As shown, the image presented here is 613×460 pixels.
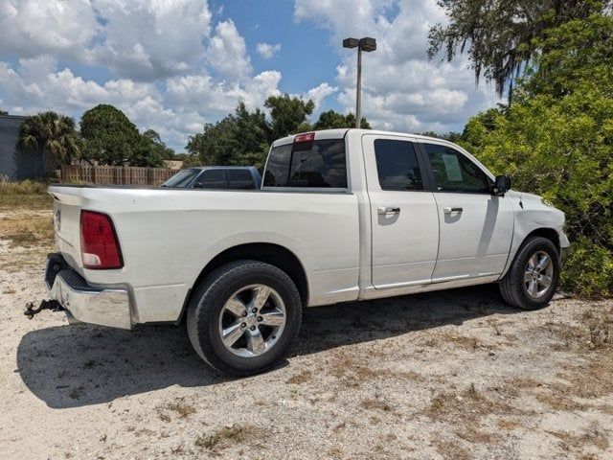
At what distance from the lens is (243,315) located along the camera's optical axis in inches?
140

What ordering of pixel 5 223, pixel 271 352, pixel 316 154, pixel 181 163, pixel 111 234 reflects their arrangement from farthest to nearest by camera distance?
pixel 181 163 > pixel 5 223 > pixel 316 154 > pixel 271 352 > pixel 111 234

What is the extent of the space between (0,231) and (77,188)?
371 inches

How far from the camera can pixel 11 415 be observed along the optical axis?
307cm

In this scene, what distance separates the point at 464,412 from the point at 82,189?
3016 millimetres

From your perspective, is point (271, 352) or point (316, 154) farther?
point (316, 154)

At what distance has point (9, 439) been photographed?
280 cm

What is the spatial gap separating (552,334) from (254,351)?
121 inches

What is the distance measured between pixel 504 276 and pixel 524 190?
2.59 metres

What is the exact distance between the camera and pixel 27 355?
403cm

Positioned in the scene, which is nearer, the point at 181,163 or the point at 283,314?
the point at 283,314

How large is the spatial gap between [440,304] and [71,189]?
13.9ft

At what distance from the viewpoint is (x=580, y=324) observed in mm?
5051

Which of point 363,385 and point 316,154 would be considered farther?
point 316,154

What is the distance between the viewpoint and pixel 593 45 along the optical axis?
9.61m

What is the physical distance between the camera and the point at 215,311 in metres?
3.37

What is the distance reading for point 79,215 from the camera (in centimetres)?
319

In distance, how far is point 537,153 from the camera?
664cm

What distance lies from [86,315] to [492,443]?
2681 mm

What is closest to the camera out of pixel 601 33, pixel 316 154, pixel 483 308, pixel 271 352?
pixel 271 352

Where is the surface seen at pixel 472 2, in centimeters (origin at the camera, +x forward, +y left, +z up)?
(1614, -571, 781)

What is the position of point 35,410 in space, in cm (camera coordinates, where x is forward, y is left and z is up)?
(314, 181, -121)

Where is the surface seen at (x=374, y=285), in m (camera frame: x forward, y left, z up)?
(4.19, -0.60, -0.49)
